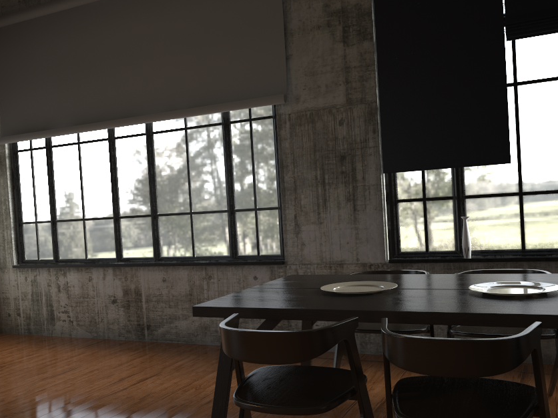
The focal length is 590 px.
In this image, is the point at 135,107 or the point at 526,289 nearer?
the point at 526,289

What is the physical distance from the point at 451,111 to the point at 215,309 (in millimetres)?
3373

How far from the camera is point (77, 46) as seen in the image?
7704 mm

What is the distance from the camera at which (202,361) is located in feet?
20.6

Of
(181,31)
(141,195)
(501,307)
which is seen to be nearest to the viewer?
(501,307)

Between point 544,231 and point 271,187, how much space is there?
285 centimetres

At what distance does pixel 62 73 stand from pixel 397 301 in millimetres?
6064

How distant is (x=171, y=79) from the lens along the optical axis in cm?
712

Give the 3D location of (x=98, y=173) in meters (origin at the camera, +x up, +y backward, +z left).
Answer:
(0.48, -7.81, 2.40)

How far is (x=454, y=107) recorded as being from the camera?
5.84m

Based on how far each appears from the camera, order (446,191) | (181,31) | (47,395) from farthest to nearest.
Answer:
(181,31) → (446,191) → (47,395)

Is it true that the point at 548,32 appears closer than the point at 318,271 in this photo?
Yes

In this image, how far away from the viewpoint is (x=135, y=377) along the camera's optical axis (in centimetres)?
579

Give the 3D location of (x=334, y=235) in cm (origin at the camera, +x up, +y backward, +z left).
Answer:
(-29, -636, -60)

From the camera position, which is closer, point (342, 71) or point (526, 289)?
point (526, 289)

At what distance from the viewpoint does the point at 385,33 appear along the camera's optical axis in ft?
20.0

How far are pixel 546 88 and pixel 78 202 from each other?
5810mm

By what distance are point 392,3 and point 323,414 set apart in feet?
13.3

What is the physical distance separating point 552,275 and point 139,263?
4.90 m

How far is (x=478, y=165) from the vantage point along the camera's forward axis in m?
5.76

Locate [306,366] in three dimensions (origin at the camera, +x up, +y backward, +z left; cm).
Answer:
(-98, -366, -17)

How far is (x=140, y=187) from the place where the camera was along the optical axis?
297 inches

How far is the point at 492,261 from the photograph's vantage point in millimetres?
5660
